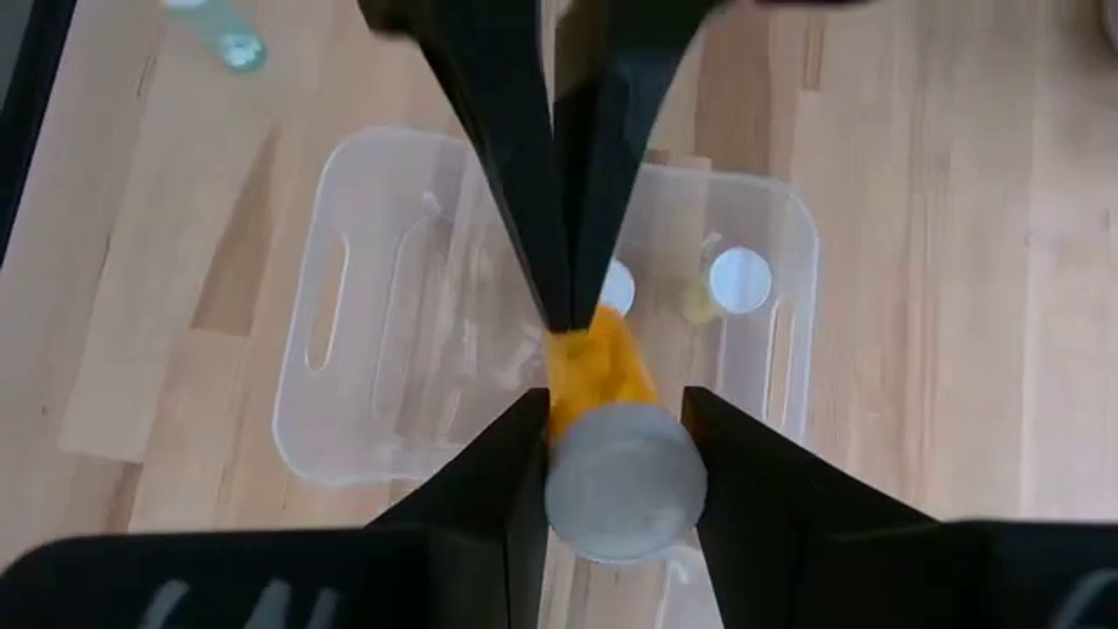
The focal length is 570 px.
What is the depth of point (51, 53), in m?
0.300
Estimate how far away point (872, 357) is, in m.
0.291
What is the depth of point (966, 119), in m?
0.309
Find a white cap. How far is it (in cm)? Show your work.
Location: (739, 278)
Endpoints: (739, 247), (739, 313)
Size in the image = 313 - 247 = 66 px
Physical size ~ 2.7 cm
Distance = focal length * physical size / size in the image = 570 * 2.7 / 66 = 23.3 cm
